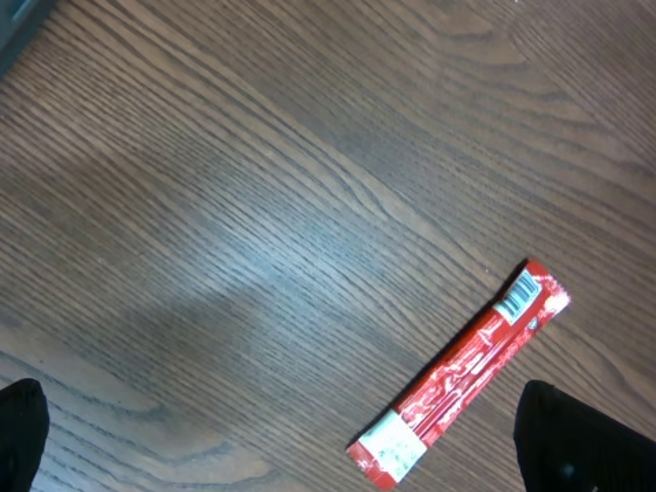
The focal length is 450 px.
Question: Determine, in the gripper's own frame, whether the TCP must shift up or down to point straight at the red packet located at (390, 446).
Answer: Down

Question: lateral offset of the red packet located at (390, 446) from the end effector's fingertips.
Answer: Right 62 mm

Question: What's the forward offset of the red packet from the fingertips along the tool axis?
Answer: Approximately 96 mm

